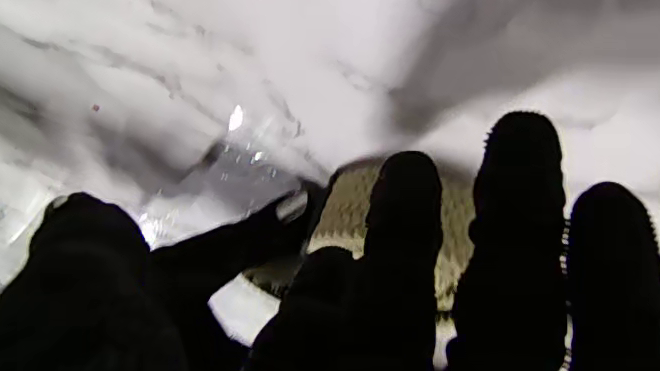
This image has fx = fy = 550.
Query: depth of the spot at x=442, y=45
A. 26.0 centimetres
B. 14.5 centimetres
C. 46.7 centimetres
D. 8.1 centimetres
Result: B
Query: Between the spot at x=141, y=127 and the spot at x=494, y=15, what's the distance?
A. 17.9 centimetres
B. 42.1 centimetres
C. 64.5 centimetres
D. 27.5 centimetres
Result: A
Query: For this image, determine the depth of the spot at x=494, y=15.
A. 13.0 centimetres
B. 8.4 centimetres
C. 20.3 centimetres
Result: A
Query: Say the depth of the spot at x=141, y=127.
A. 109.1 centimetres
B. 25.6 centimetres
C. 52.9 centimetres
Result: B
Query: How far does the spot at x=331, y=39 sit from the spot at x=294, y=140?
A. 6.2 centimetres
B. 2.9 centimetres
Result: A
Query: how far away is the spot at x=203, y=152 from the spot at x=442, y=45
A. 39.0 centimetres
B. 23.4 centimetres
C. 14.0 centimetres
Result: C
